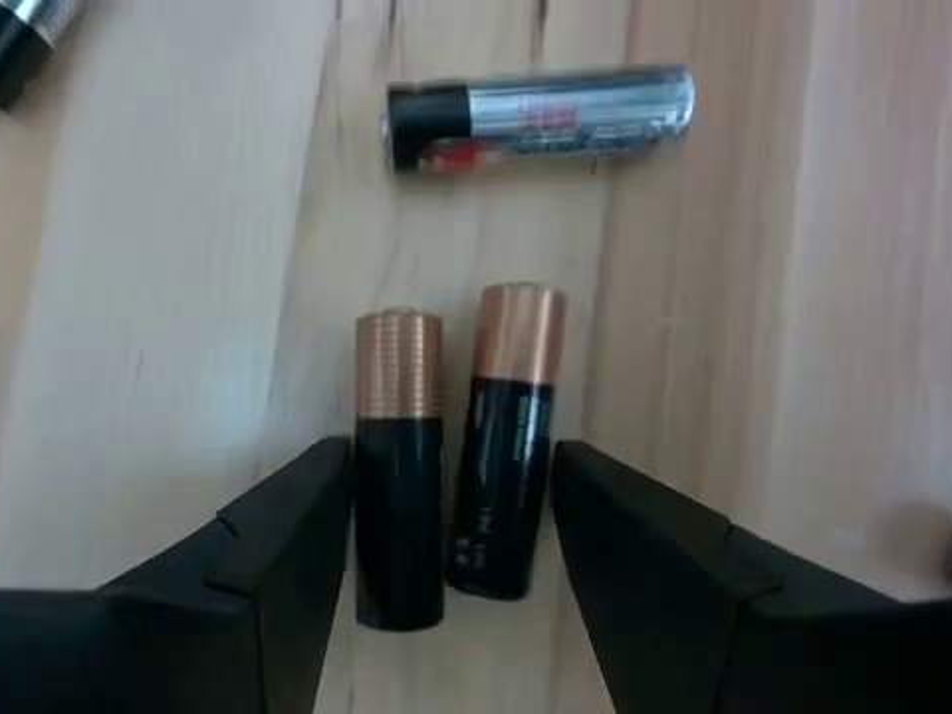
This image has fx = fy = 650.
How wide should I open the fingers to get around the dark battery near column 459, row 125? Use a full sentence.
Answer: A grasp on the dark battery near column 459, row 125 requires a jaw opening of about 1.2 cm.
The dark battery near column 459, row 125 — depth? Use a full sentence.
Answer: The camera is separated from the dark battery near column 459, row 125 by 10.4 cm.
